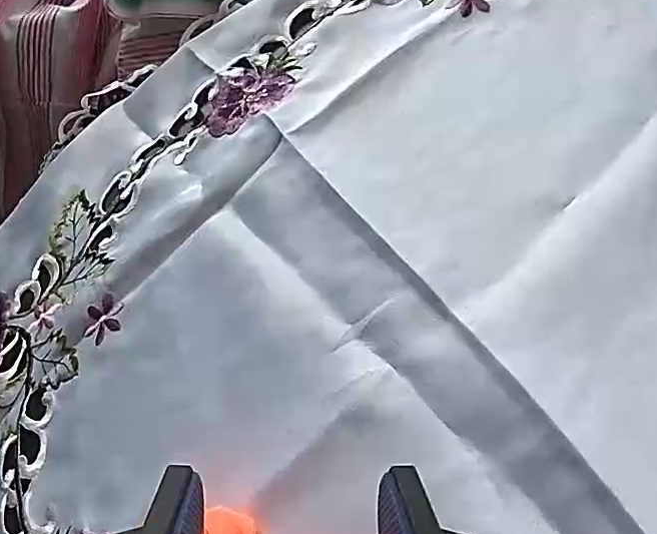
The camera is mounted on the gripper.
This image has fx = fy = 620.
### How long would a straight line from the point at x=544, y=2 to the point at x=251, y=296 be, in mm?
About 213 mm apart.

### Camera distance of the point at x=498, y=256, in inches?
Estimated at 8.8 in.

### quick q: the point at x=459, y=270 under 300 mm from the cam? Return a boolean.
true

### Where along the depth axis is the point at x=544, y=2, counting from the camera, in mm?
289 mm, roughly.

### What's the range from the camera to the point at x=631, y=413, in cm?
The depth is 16.9 cm.

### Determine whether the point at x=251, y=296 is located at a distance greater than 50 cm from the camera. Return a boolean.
false

